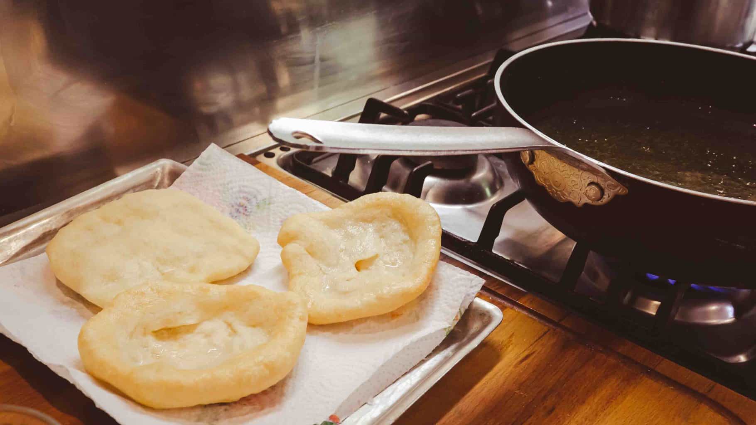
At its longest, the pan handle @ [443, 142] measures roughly 0.203 m.
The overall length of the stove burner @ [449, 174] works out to 0.114 m.
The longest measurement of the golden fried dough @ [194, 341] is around 0.121 m.
